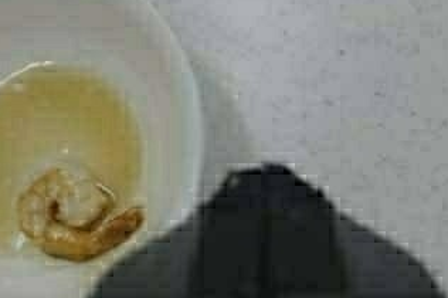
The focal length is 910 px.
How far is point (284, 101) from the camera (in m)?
0.360
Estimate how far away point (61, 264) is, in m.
0.357
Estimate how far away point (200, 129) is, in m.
0.342
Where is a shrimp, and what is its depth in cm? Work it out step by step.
Location: (64, 209)
Opposite edges: (52, 255), (97, 183)
Apparent size = sqrt((97 - 52)^2 + (255 - 183)^2) = 85 px
Real size: about 3.3 cm
Depth = focal length * real size / apparent size = 910 * 3.3 / 85 = 35.3 cm
